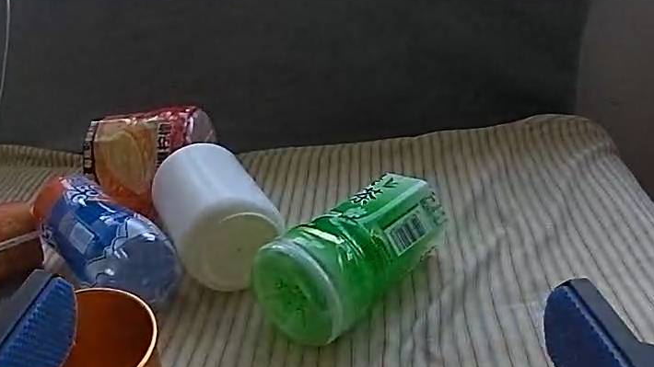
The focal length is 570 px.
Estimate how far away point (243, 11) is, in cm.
55.8
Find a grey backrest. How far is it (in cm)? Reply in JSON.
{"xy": [381, 33], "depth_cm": 55.4}
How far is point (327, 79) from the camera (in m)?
0.573
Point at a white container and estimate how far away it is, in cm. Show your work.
Pixel: (217, 216)
Edges: (176, 246), (255, 183)
Apparent size = sqrt((255 - 176)**2 + (246 - 183)**2) = 101 px
Physical size ~ 6.6 cm
Distance = focal length * physical size / apparent size = 570 * 6.6 / 101 = 37.2 cm
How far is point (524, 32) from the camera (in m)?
0.540
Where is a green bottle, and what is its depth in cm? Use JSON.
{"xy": [320, 274], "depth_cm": 28.4}
